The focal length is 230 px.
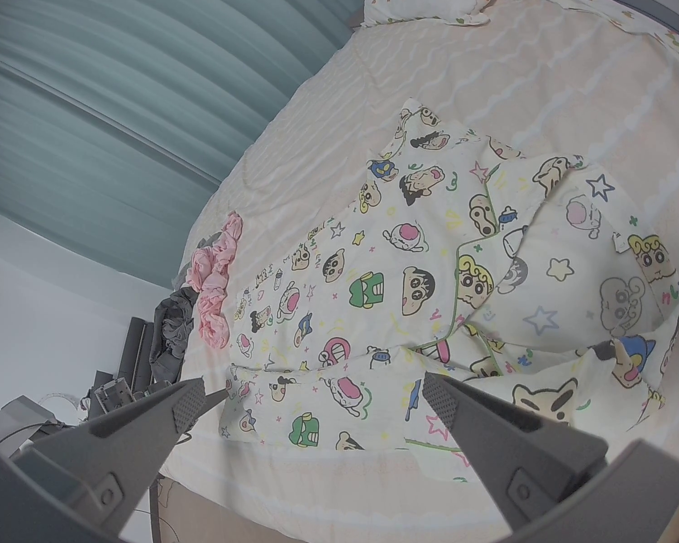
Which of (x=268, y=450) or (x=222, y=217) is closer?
(x=268, y=450)

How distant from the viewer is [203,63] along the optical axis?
2.848 ft

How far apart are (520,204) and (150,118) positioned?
1777mm

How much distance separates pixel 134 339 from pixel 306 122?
2.511 m

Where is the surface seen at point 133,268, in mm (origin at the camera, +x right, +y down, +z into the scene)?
(-2160, -21, 1902)

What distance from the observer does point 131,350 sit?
5.566 ft

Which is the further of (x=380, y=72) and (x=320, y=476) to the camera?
(x=380, y=72)

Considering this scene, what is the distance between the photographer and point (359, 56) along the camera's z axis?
59.8cm

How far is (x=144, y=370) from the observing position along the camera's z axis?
169.1 cm

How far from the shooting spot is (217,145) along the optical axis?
127.5cm

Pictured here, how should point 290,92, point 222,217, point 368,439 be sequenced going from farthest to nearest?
1. point 290,92
2. point 222,217
3. point 368,439

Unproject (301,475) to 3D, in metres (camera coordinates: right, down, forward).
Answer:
(-0.040, 0.260, 0.239)

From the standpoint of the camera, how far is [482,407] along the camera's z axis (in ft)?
0.195

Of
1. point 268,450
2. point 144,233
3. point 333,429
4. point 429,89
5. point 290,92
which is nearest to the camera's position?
point 333,429

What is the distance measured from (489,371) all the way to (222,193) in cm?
129.6

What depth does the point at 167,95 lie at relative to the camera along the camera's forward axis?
924mm

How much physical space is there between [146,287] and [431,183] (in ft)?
9.591

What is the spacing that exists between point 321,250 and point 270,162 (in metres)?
0.556

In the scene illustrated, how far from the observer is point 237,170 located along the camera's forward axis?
1.091 m

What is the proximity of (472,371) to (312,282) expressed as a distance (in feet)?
0.809

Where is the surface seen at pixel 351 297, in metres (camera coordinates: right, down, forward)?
(0.015, 0.033, 0.289)

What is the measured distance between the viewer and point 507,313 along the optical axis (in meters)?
0.181

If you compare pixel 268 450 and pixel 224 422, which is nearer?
pixel 268 450
